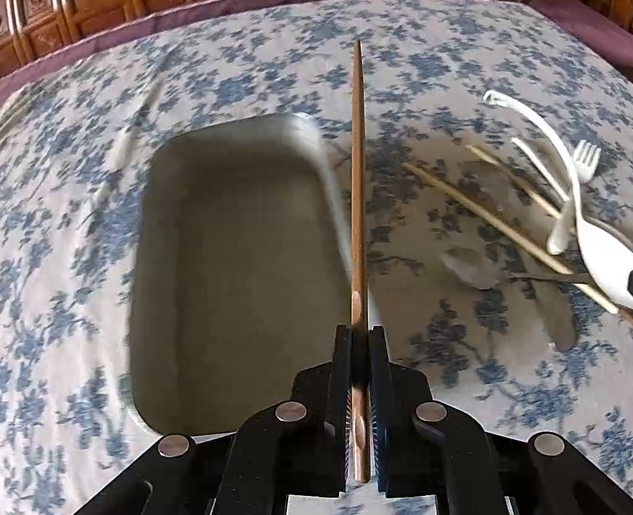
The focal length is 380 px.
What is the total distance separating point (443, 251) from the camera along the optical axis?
250 mm

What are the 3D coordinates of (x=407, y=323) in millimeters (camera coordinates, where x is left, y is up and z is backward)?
(-55, -40, -223)

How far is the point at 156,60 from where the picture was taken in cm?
47.1

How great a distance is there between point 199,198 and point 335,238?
0.117 m

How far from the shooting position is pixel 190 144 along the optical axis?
26.5 cm

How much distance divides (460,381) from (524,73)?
405mm

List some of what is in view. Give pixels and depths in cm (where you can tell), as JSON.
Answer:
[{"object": "dark brown wooden chopstick", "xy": [357, 170]}, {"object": "metal utensil", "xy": [468, 266], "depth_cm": 24.1}, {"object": "grey rectangular tray", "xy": [231, 255], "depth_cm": 26.1}]

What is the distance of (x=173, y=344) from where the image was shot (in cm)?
22.1

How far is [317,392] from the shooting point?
94 millimetres

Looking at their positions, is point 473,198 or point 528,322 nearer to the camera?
point 528,322

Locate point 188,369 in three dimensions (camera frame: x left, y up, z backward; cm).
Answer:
(7.9, -6.9, -21.7)

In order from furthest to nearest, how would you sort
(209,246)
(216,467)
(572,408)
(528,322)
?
(209,246) → (528,322) → (572,408) → (216,467)

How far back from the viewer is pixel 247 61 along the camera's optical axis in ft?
1.410

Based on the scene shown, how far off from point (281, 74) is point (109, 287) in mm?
298

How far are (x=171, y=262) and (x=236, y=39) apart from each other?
39.0 centimetres

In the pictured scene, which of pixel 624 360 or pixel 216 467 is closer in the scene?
pixel 216 467

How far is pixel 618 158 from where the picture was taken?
29.5 centimetres

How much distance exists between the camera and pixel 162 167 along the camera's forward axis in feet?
0.837
